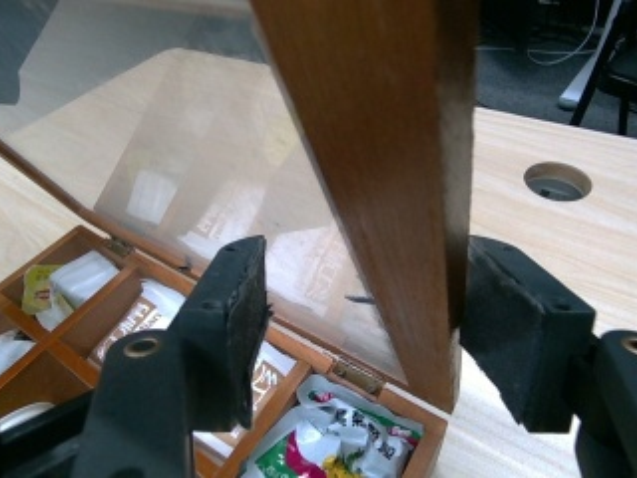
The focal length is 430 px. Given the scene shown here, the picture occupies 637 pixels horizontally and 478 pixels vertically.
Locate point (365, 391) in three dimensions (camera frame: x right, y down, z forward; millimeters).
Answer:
(21, 67, 189)

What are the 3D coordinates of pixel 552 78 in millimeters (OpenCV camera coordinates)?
(892, -611, 1624)

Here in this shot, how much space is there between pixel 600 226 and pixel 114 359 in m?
0.337

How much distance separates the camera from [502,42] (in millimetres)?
1845

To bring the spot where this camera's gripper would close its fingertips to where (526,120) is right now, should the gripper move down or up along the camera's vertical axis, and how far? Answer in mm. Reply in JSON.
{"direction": "up", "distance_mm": 119}

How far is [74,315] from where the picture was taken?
0.238 meters

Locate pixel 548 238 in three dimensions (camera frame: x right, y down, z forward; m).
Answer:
(0.164, -0.001, 0.304)

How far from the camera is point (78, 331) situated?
0.237 m

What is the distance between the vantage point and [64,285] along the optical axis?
0.259 meters

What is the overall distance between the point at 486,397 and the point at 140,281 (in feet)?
0.687

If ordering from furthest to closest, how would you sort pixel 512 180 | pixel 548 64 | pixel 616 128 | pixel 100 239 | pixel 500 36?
pixel 500 36
pixel 548 64
pixel 616 128
pixel 512 180
pixel 100 239

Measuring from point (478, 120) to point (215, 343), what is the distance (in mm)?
405

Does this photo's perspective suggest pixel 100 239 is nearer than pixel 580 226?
Yes

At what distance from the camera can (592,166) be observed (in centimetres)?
35.0

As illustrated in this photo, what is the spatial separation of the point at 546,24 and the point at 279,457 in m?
2.190

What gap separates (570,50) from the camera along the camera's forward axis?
1.722 m

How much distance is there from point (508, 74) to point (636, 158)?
4.998ft

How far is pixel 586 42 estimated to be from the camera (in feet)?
5.598

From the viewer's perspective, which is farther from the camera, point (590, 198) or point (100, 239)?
point (590, 198)

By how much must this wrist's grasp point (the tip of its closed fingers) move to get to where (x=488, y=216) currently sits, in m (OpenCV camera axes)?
(0.118, -0.024, 0.213)

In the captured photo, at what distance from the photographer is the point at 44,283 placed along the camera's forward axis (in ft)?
0.906

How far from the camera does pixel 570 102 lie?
1459 millimetres

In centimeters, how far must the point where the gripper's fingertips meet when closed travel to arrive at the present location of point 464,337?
3.2

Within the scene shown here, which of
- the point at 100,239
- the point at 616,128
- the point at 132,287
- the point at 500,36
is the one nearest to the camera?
the point at 132,287

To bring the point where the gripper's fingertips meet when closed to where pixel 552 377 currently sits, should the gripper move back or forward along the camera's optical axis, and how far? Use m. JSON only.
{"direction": "back", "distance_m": 0.042}

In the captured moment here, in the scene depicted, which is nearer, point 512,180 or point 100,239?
point 100,239

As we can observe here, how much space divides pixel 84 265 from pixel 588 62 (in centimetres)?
183.8
